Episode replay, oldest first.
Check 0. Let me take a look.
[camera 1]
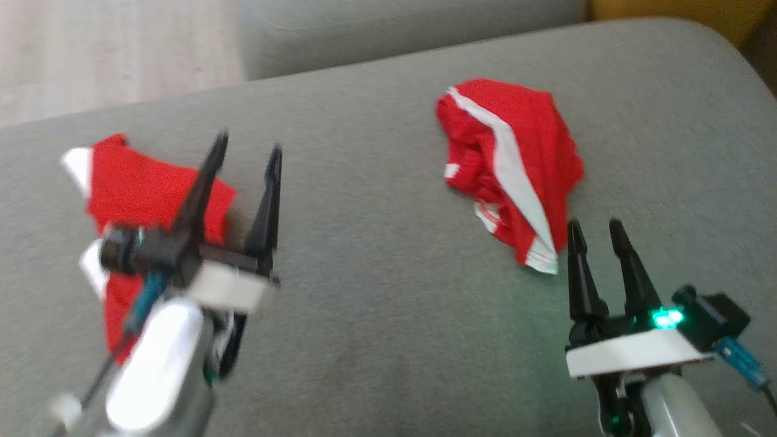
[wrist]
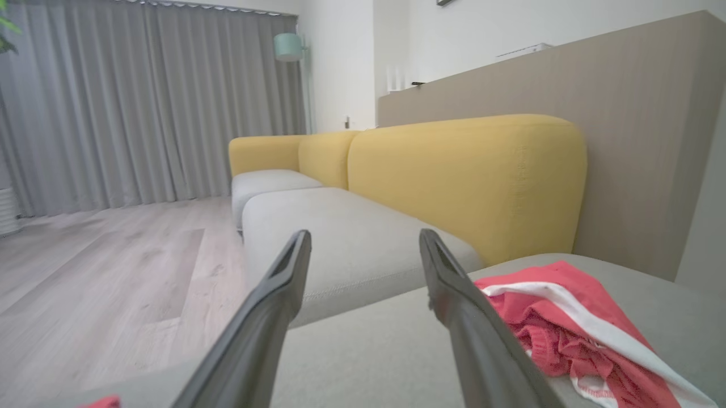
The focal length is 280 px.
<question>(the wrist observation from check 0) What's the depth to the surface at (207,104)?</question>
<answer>About 3.0 m.</answer>
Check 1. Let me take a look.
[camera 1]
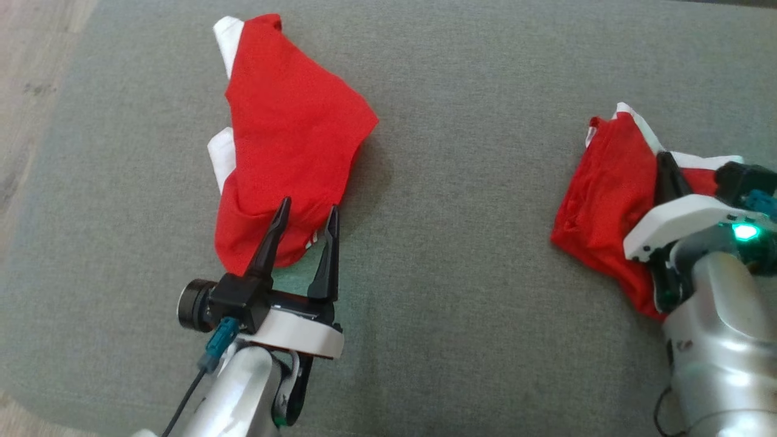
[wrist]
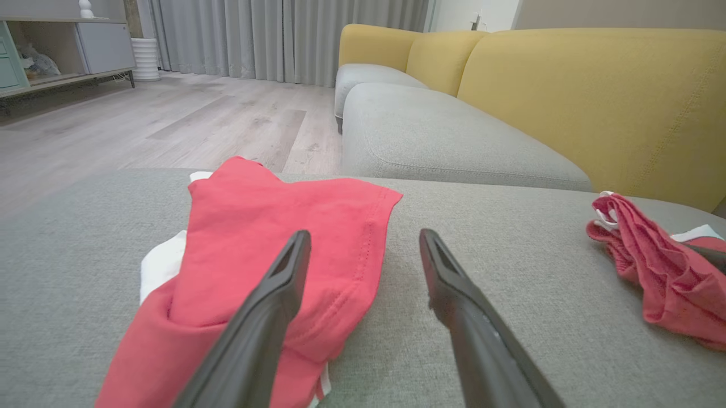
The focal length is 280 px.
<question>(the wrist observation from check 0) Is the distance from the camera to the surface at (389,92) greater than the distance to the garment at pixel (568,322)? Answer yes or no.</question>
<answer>Yes.</answer>
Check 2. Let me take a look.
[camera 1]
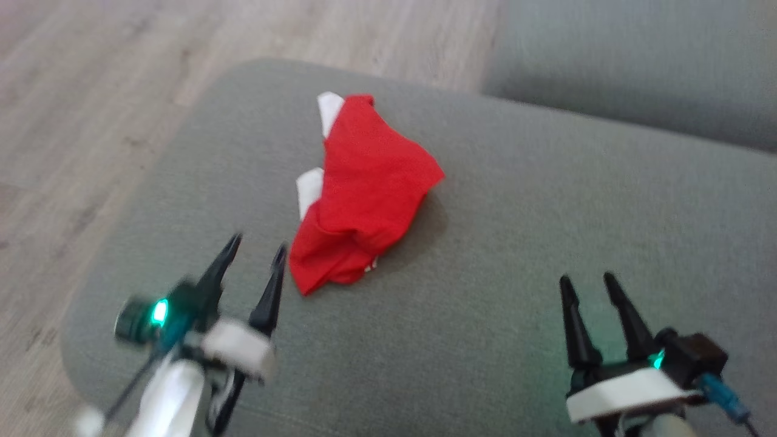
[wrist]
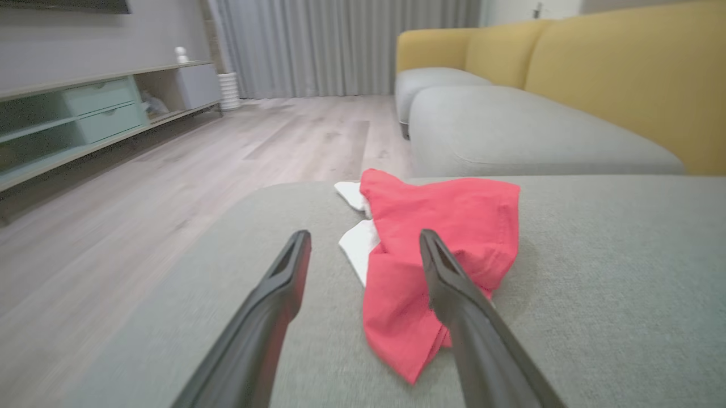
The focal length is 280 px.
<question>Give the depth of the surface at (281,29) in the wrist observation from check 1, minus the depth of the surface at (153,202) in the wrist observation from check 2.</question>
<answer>1.8 m.</answer>
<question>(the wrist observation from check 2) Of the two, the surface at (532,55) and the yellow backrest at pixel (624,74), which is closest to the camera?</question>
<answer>The yellow backrest at pixel (624,74).</answer>
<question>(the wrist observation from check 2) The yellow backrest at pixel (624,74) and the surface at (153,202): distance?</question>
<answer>About 1.9 m.</answer>
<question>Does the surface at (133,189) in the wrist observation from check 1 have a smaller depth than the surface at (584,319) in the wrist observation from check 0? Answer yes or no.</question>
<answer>No.</answer>
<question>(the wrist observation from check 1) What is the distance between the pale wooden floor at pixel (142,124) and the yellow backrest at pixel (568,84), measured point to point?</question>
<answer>About 2.0 m.</answer>
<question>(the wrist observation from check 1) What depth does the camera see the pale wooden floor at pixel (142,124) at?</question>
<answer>About 1.5 m.</answer>
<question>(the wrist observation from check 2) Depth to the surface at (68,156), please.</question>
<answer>About 1.3 m.</answer>
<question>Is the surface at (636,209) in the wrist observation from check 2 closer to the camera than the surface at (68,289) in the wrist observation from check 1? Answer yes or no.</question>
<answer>No.</answer>
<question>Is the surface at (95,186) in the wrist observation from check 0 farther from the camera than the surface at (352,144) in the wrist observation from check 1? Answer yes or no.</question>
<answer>Yes.</answer>
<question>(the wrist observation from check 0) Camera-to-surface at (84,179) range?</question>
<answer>About 2.7 m.</answer>
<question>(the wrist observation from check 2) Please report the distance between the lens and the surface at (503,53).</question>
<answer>About 1.7 m.</answer>
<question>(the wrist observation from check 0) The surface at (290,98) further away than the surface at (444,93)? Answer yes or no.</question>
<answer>Yes.</answer>
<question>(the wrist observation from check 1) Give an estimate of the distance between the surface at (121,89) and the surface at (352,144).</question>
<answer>About 2.5 m.</answer>
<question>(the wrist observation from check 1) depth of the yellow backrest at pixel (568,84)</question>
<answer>About 0.8 m.</answer>
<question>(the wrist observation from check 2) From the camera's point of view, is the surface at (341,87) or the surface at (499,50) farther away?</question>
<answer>The surface at (341,87).</answer>
